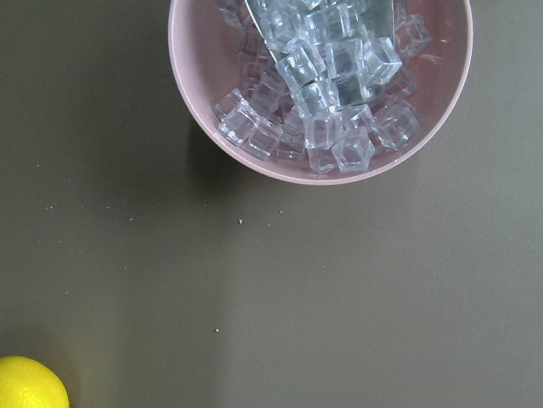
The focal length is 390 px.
Input: distance from camera to the spot at pixel (458, 175), in millimeters? Digits only.
Output: 349
Input: Need to know the nearer one: the spot at pixel (266, 321) or the pink ice bowl at (322, 85).
Output: pink ice bowl at (322, 85)
Input: Say whether the spot at pixel (523, 162) is located less than 800 mm from the camera that shot this. (Y/N)
Output: Y.
Input: Range to the spot at pixel (16, 331), in millimeters? Digits only.
Output: 354
Input: Give the depth of the spot at pixel (377, 207) relative to the camera. Give it in millimeters. Digits only.
Output: 350
Input: how far is it the spot at pixel (266, 321) to the pink ice bowl at (322, 85)
Give it in millimeters. Digits only.
Output: 208
Input: how far away is the spot at pixel (142, 53) from the camera in this shot
Give it in millimeters. Digits only.
Output: 354
Input: Estimate the camera's range to the spot at pixel (87, 345). Give it in millimeters. Digits only.
Output: 354
